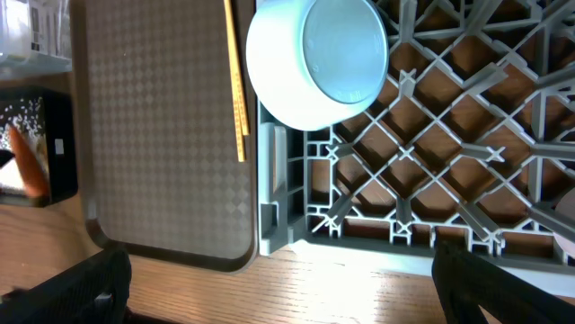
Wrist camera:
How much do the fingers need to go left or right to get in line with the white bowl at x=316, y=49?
right: 0.8 in
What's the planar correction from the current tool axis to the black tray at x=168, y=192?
left: 6.3 in and down: 5.2 in
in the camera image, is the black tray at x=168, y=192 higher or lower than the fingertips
higher
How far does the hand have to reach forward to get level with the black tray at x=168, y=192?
10.7 in
